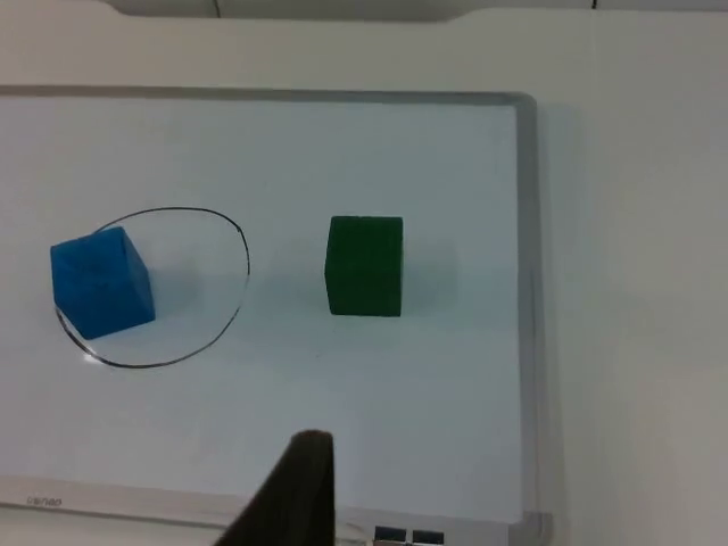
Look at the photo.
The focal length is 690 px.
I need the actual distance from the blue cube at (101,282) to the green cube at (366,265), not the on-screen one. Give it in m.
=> roughly 0.168 metres
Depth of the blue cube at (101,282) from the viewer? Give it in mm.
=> Looks like 441 millimetres.
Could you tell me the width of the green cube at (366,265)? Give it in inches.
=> 1.9 inches wide.
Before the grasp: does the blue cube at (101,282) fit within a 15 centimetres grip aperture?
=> Yes
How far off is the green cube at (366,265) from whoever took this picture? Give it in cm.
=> Its depth is about 43.1 centimetres.
